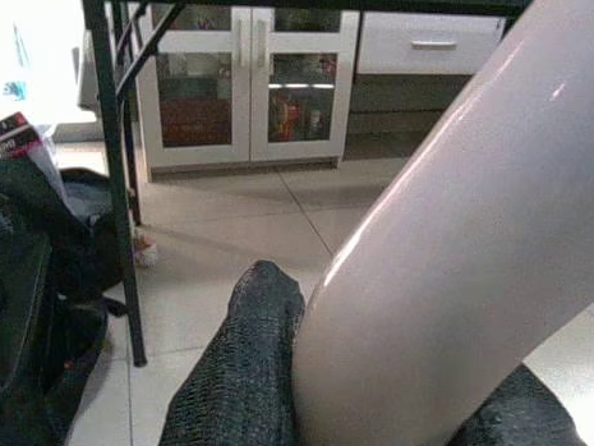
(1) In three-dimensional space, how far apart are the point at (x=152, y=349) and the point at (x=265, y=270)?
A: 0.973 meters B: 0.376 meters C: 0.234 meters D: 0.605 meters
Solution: A
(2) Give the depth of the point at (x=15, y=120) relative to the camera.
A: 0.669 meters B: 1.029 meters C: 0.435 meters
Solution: B
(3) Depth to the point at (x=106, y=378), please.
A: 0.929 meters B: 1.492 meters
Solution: A
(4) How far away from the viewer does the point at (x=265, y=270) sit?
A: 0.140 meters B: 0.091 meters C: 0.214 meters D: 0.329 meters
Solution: B
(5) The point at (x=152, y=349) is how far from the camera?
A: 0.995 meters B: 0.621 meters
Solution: A
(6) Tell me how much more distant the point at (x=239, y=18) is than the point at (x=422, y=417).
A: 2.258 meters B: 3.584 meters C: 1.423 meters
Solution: C
